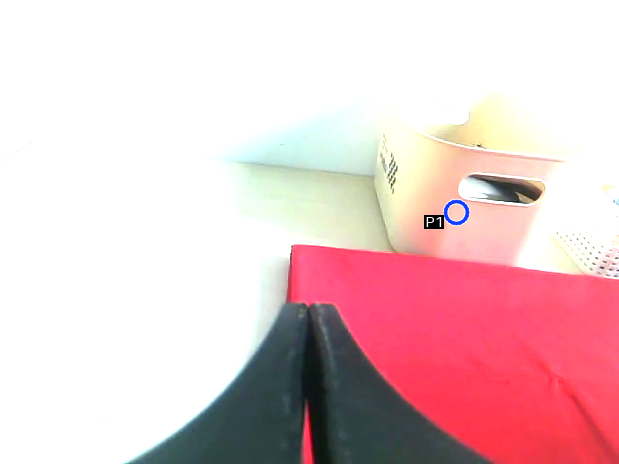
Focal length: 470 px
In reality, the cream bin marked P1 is 22.6 centimeters wide.
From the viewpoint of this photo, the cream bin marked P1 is 46.2 centimeters away.
